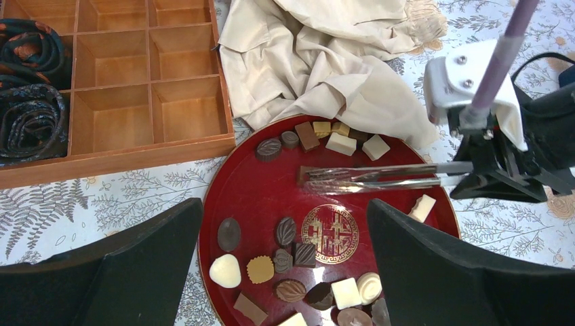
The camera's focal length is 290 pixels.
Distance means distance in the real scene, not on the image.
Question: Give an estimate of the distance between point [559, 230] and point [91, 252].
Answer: The 3D distance between point [559, 230] and point [91, 252] comes to 20.4 inches.

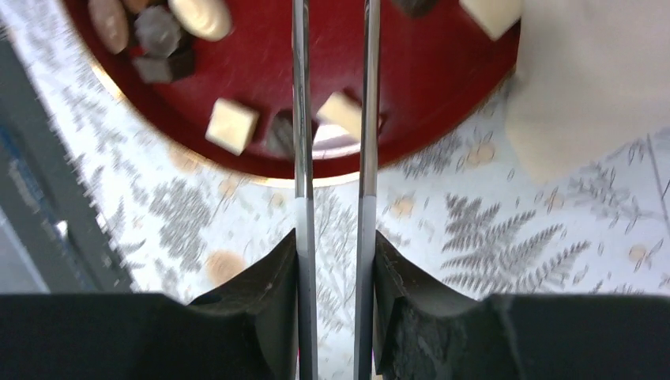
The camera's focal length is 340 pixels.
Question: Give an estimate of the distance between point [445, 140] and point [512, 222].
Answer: The 3D distance between point [445, 140] and point [512, 222] comes to 2.7 inches.

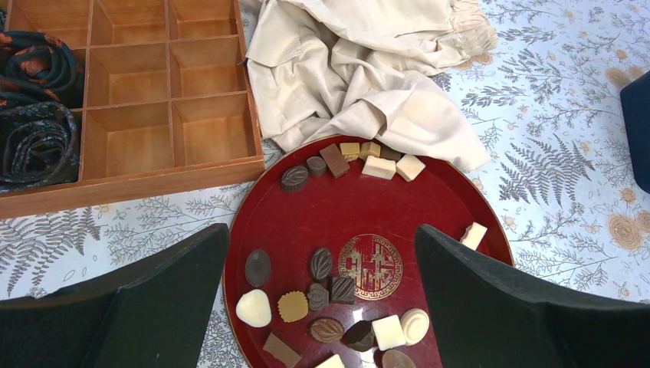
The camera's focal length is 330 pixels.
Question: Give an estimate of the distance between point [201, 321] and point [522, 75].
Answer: The 3D distance between point [201, 321] and point [522, 75] comes to 21.6 inches.

